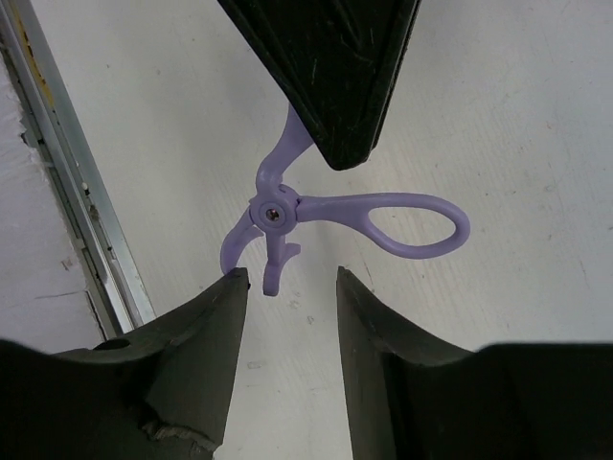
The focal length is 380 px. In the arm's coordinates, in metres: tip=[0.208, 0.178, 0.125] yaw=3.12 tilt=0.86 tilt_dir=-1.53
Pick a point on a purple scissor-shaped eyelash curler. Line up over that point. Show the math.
Purple scissor-shaped eyelash curler: pixel (278, 208)
Going straight down, the gripper lands at: (310, 254)
Gap right in the image ≈ -0.004 m
Gap up in the image ≈ 0.027 m
Image right, in the arm's axes = (cos(yaw), sin(yaw)) = (cos(3.12), sin(3.12)) = (-1.000, 0.022)
Image up, in the arm's axes = (-sin(yaw), cos(yaw)) = (-0.022, -1.000)
Move = gap right × image right + gap up × image up = -0.004 × (-1.000, 0.022) + 0.027 × (-0.022, -1.000) = (0.003, -0.027) m
New position = tip + move = (0.208, 0.178) + (0.003, -0.027) = (0.211, 0.151) m
Distance to move = √(0.003² + (-0.027)²) = 0.027 m
Lined up already (within 0.02 m)? 0.027 ≥ 0.02, so no
